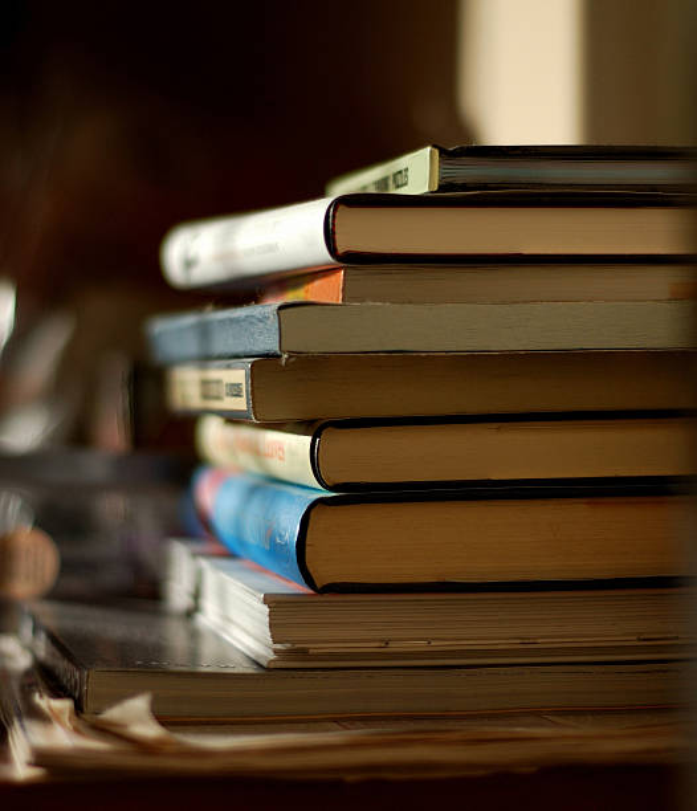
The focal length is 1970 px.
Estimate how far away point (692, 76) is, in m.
0.596
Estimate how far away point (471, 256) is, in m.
0.704
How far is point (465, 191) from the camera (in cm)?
70.6
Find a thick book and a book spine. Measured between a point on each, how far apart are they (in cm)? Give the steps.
Thick book: at (310, 693), depth ≈ 69.6 cm
Book spine: at (247, 245), depth ≈ 77.9 cm
Difference across the image ≈ 16.7 cm
Depth difference = 77.9 - 69.6 = 8.3 cm
Straight-line distance = √(difference across the image² + depth difference²) = √(16.7² + 8.3²) = 18.6 cm
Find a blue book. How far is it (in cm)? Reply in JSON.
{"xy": [448, 532], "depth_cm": 70.7}
